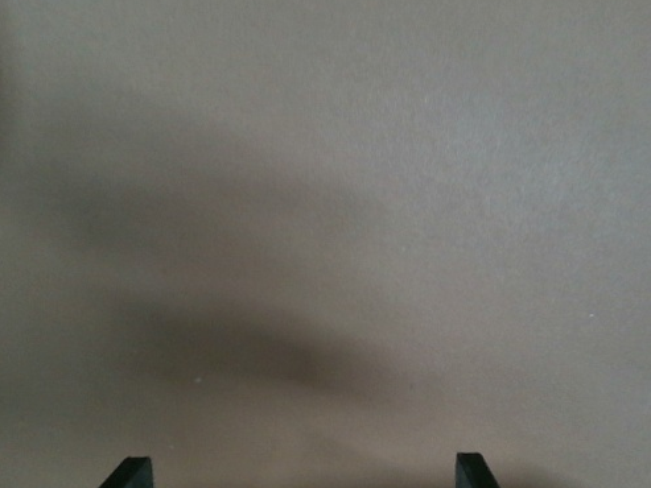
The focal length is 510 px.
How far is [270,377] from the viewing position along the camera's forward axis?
22.2cm

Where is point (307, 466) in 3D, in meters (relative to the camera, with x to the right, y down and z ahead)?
(-0.008, 0.102, 0.229)

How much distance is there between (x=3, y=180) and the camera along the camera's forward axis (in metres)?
0.208

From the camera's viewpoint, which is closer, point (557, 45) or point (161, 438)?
point (557, 45)

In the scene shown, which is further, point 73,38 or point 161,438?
point 161,438

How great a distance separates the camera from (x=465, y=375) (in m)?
0.222

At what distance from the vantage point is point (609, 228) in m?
0.211

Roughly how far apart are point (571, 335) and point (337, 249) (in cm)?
10.9

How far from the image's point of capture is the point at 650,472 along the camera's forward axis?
0.753 feet

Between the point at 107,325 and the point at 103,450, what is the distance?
6.0 centimetres

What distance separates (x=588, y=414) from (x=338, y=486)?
119mm

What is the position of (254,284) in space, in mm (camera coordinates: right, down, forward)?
(-30, 17, 215)

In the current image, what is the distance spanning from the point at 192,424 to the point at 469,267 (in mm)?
140

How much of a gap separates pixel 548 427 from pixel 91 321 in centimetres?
20.8

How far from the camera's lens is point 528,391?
0.223 m

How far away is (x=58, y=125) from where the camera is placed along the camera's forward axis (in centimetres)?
20.5

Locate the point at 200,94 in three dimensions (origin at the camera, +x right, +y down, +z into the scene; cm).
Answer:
(-4.9, -5.8, 20.3)

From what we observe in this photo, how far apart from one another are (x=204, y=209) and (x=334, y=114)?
65 millimetres

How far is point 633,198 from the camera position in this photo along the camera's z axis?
20.9 centimetres

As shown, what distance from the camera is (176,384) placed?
0.222m
